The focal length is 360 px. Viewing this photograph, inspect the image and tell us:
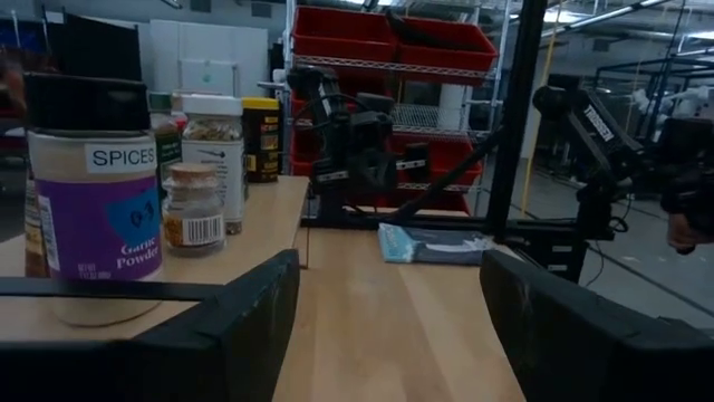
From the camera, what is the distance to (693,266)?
296.9 cm

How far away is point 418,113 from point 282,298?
2399mm

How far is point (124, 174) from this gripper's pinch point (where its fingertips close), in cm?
12.6

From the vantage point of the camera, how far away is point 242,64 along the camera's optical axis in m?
4.75

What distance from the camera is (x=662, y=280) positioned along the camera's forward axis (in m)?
2.65

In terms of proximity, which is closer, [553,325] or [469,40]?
[553,325]

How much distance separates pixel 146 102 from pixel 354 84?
6.202 ft

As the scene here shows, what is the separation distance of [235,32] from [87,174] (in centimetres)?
524.3

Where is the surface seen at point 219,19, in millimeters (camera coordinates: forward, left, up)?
(4610, 1809, 2376)

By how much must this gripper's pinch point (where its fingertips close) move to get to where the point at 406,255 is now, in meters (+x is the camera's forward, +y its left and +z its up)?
(0.531, -0.073, -0.071)

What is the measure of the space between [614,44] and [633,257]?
3.13m

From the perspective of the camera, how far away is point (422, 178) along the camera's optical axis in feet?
1.93

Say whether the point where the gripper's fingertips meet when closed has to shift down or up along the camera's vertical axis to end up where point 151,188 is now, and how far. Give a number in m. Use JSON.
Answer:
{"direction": "up", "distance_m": 0.027}

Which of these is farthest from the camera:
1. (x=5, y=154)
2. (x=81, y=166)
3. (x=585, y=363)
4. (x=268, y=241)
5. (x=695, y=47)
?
(x=695, y=47)

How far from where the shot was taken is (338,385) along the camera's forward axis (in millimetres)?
337

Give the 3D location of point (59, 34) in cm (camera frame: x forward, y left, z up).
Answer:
(348.9, 292.8, 166.1)

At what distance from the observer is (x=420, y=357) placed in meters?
0.38

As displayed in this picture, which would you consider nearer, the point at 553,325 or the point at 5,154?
the point at 553,325

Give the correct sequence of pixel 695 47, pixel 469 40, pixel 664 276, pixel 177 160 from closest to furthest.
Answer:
pixel 177 160
pixel 469 40
pixel 664 276
pixel 695 47

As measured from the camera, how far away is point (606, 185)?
771 mm

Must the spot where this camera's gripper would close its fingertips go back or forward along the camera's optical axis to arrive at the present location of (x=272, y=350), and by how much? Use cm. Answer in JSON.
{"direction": "back", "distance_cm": 2.7}

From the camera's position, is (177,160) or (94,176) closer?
(94,176)

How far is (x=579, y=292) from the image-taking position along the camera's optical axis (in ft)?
0.25

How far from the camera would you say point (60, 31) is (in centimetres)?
349.0

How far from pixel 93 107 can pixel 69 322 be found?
0.10m

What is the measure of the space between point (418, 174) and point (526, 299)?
0.51 metres

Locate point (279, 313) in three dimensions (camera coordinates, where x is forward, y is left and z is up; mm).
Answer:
(86, 19, -26)
